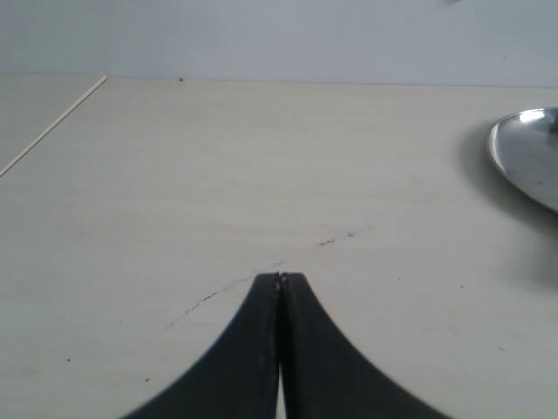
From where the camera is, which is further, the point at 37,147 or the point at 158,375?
the point at 37,147

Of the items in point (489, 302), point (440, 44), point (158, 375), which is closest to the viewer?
point (158, 375)

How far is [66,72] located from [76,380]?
0.587 metres

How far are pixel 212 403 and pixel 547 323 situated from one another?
33.0cm

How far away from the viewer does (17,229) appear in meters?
0.407

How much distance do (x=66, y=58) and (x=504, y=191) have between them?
26.40 inches

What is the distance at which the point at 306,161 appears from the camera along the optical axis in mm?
496

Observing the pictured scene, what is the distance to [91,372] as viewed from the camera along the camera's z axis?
28.8 centimetres

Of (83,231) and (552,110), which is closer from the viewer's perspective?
(83,231)

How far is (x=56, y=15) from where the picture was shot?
667mm

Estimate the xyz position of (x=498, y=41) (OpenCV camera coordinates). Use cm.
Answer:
(31.6, -21.3, 62.0)

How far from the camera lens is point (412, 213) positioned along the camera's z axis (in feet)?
1.365

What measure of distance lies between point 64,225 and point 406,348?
321mm

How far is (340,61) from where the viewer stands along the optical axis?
66.3cm

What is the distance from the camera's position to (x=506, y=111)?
0.591 m

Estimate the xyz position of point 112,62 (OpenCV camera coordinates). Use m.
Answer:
(-0.268, -0.208, 0.704)

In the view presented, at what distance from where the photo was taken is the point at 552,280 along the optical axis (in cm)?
34.5

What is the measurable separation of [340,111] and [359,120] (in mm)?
36

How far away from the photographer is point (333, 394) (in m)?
0.064

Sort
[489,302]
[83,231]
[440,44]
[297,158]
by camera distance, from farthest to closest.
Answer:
[440,44] > [297,158] > [83,231] > [489,302]

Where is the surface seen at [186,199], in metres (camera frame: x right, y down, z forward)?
(-0.094, 0.009, 0.441)

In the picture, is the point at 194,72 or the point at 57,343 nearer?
the point at 57,343

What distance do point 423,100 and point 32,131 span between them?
535mm
